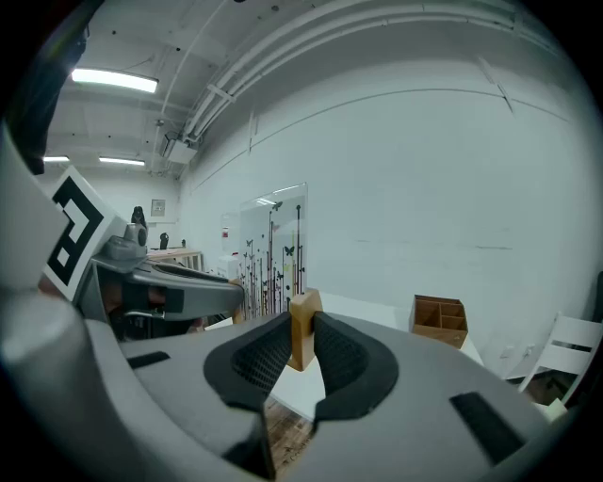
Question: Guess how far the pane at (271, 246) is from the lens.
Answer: 0.118 meters

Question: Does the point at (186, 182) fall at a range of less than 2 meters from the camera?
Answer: No

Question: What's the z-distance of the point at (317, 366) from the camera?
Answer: 0.319 meters

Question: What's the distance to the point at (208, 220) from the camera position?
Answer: 2.239 meters

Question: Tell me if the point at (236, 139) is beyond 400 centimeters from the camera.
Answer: No

